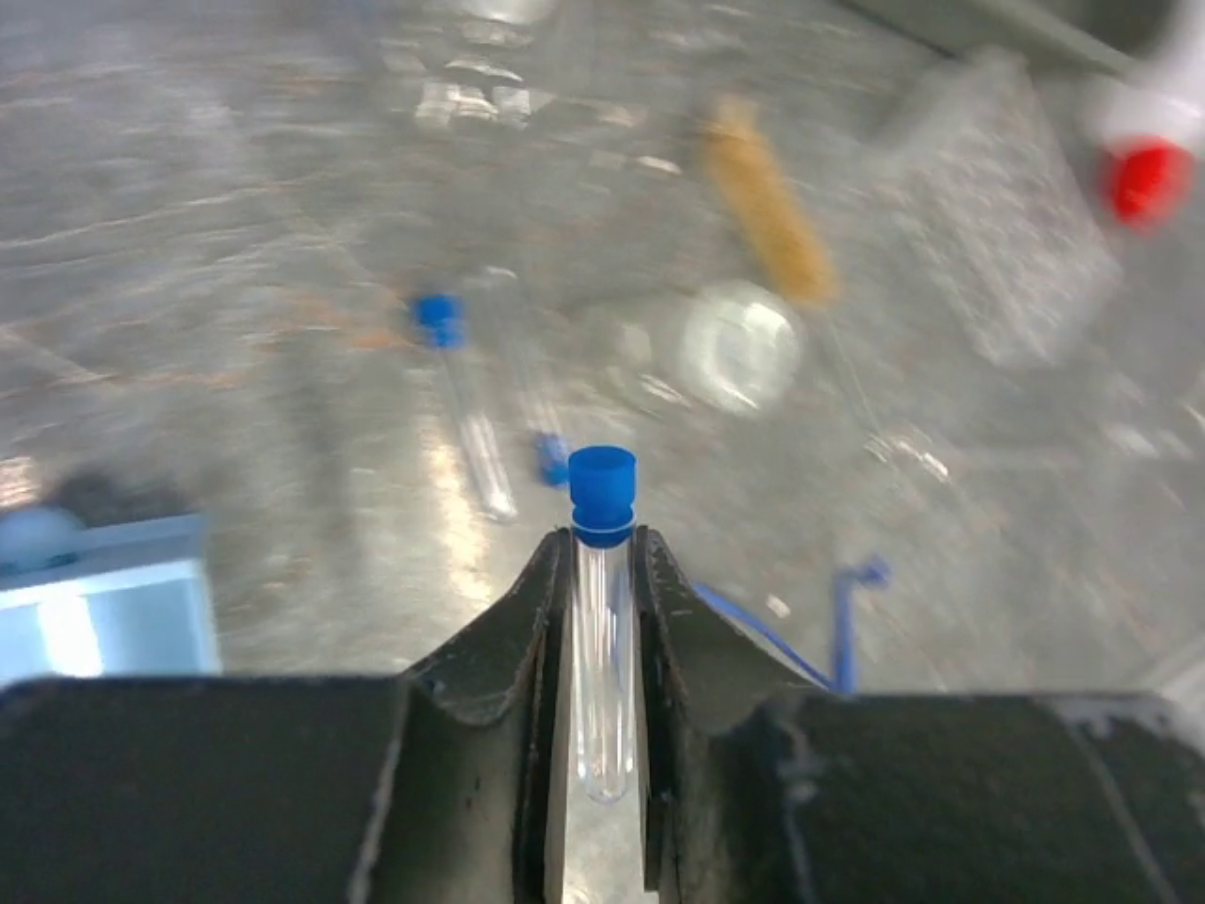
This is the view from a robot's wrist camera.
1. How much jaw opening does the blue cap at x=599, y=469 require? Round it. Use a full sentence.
The real-world width of the blue cap at x=599, y=469 is close to 1 centimeter.
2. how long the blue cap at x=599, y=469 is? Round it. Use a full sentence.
In real life, the blue cap at x=599, y=469 is about 2 centimeters long.
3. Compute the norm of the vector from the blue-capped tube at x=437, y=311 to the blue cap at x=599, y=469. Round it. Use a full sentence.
The 3D distance between the blue-capped tube at x=437, y=311 and the blue cap at x=599, y=469 comes to 14 centimeters.
